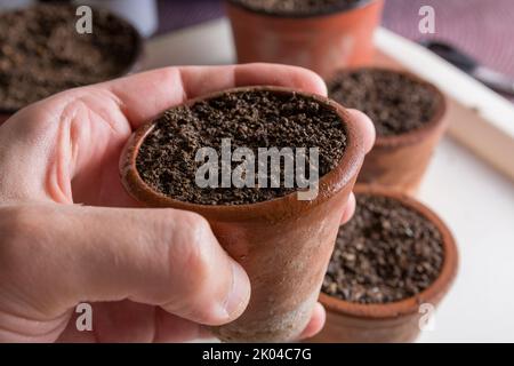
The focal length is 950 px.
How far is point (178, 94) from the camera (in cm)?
30.4
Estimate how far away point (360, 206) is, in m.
0.369
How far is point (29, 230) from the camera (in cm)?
23.7
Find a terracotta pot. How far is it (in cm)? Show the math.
Position in the image: (271, 236)
Opposite edges: (205, 96), (307, 320)
Size in the image = sqrt((307 - 205)^2 + (320 - 96)^2) = 246 px
True size ≈ 6.6 cm
Depth = focal length * true size / size in the image = 950 * 6.6 / 246 = 25.5 cm
